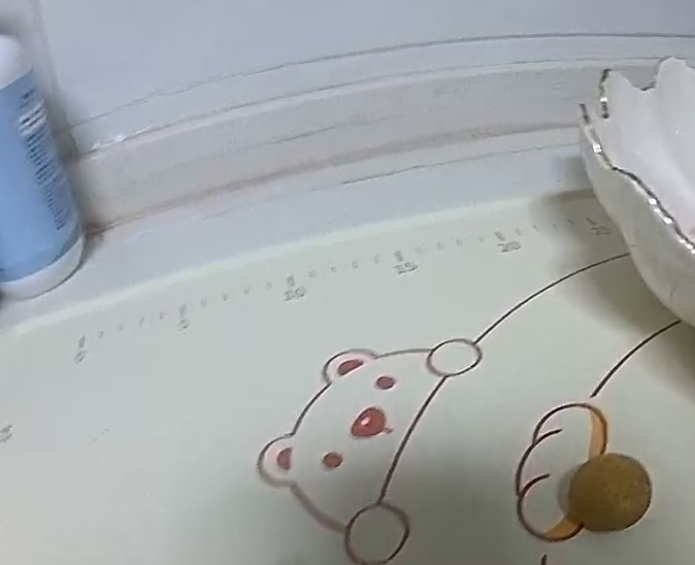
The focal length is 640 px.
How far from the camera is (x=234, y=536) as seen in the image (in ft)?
0.576

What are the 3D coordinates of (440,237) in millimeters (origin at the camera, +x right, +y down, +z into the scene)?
(43, -22, 297)

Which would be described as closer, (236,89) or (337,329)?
(337,329)

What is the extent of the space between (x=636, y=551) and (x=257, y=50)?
32.1 cm

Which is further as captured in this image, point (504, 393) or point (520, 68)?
point (520, 68)

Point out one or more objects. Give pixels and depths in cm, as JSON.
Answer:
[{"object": "round brown fruit", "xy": [607, 492], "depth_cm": 15.1}, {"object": "white scalloped bowl", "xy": [662, 160], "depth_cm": 28.6}]

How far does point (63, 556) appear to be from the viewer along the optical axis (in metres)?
0.177

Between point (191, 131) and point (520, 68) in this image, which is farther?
point (520, 68)

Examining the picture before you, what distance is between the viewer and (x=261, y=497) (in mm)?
186

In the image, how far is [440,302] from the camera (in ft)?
0.840

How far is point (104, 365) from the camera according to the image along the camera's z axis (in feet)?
0.832

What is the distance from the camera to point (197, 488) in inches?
7.58

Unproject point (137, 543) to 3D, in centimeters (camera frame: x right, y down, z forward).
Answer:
(-6.7, 7.7, 17.8)

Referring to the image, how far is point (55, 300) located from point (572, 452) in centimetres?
25.6

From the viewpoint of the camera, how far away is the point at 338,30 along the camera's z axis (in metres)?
0.359

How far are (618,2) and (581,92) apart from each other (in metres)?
0.075

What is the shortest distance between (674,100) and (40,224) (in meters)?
0.329

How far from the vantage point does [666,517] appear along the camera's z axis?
0.159 meters
